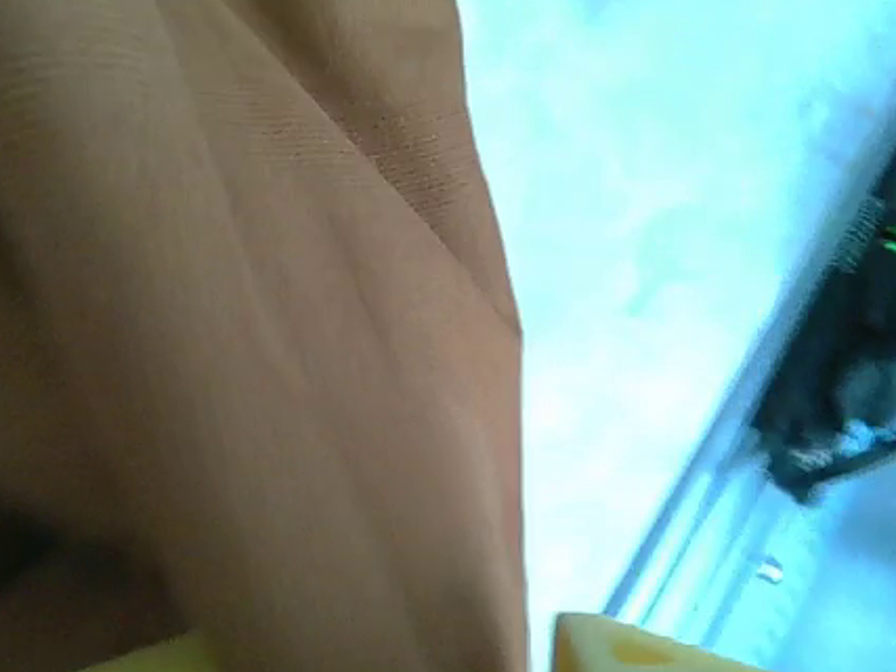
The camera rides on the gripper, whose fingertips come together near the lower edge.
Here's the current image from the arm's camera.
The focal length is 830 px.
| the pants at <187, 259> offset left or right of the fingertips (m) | left 0.021 |
